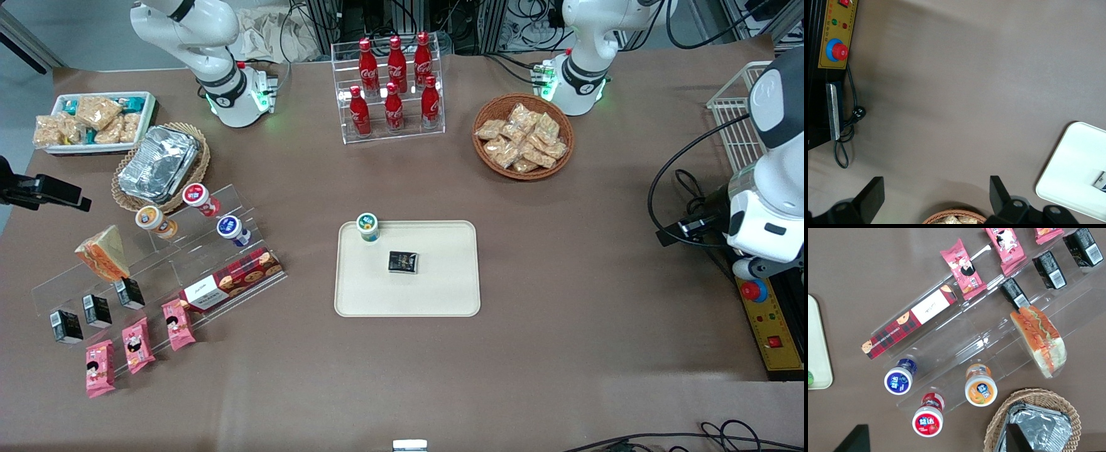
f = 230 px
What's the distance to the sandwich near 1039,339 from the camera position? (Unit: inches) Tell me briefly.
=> Looks like 14.4 inches.
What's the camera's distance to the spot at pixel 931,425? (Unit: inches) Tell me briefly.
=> That's 16.5 inches.
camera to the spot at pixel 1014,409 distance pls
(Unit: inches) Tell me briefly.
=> Around 22.4 inches.
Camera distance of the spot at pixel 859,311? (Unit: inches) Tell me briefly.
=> Around 23.9 inches.
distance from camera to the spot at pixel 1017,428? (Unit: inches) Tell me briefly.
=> Estimated at 4.9 inches.
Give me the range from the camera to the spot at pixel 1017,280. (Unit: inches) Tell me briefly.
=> The spot at pixel 1017,280 sits about 22.6 inches away.
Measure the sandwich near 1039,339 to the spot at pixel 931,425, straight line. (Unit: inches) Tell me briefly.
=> Close to 9.5 inches.
